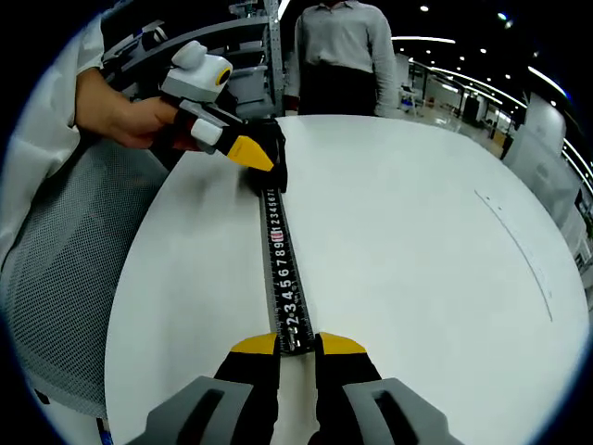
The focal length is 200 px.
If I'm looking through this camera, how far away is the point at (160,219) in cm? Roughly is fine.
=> 23 cm
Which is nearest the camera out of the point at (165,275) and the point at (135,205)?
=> the point at (165,275)
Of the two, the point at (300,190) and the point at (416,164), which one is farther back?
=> the point at (416,164)
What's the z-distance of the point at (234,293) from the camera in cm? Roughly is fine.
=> 15 cm
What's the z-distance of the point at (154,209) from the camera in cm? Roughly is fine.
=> 25 cm
